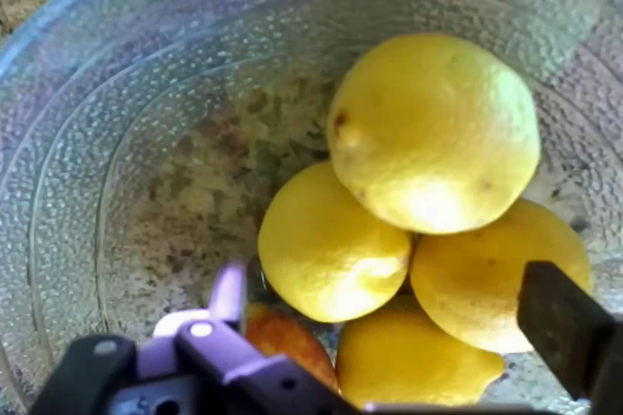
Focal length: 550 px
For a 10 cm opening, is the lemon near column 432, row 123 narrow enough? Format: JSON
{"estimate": true}
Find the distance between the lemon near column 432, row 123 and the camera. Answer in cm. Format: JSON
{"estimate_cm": 15.1}
